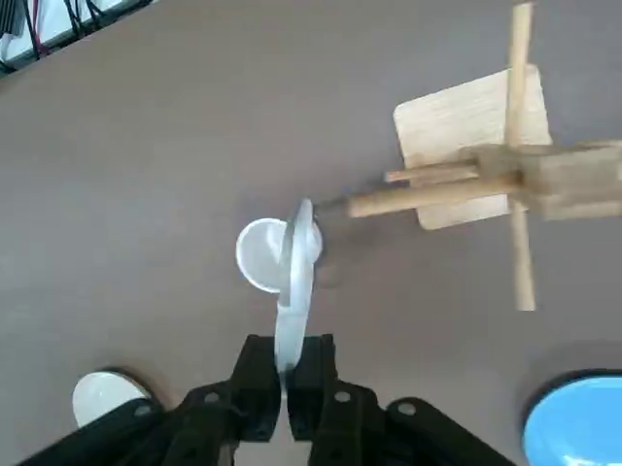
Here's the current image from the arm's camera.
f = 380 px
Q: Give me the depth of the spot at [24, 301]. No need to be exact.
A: 74 centimeters.
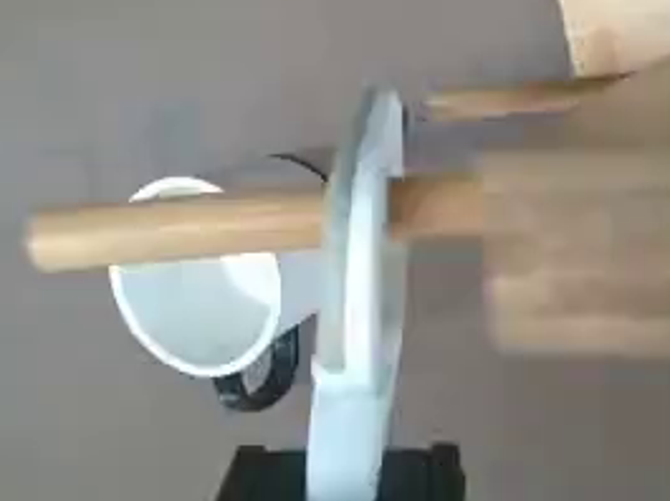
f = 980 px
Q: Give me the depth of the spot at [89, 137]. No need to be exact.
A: 58 centimeters.
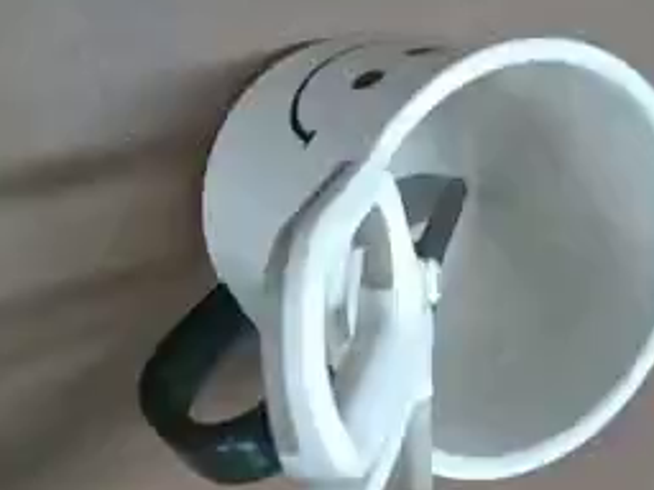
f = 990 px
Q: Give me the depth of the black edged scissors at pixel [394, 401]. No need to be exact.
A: 16 centimeters.
